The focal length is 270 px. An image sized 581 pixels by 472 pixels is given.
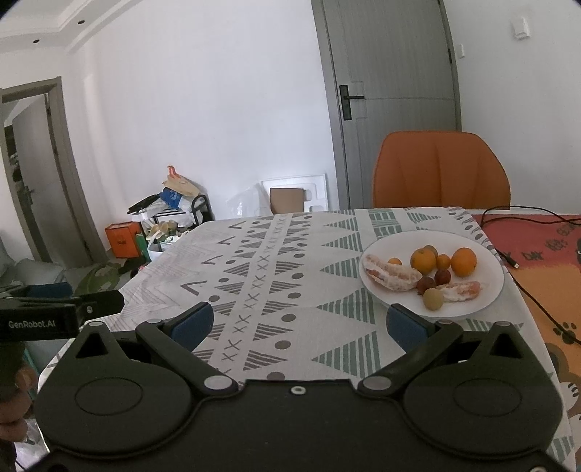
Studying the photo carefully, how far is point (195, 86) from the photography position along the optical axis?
161.8 cm

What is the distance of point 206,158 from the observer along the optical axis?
1.861 meters

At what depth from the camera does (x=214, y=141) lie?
1792 millimetres

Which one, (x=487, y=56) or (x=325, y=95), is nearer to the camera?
(x=487, y=56)

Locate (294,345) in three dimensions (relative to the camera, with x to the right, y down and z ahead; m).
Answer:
(-0.005, 0.120, 0.293)

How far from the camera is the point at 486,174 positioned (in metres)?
0.686

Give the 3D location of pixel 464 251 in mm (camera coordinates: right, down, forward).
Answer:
(230, 16, 327)

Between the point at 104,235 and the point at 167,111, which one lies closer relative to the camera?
the point at 167,111

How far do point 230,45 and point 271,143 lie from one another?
787 millimetres

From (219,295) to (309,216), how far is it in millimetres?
304

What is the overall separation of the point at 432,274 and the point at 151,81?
7.418 feet

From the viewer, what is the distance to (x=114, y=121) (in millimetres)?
1817

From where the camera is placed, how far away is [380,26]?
1.244 meters

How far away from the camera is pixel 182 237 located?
2.083 feet

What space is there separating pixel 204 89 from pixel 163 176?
0.789 m

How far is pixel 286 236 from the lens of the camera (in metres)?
0.547
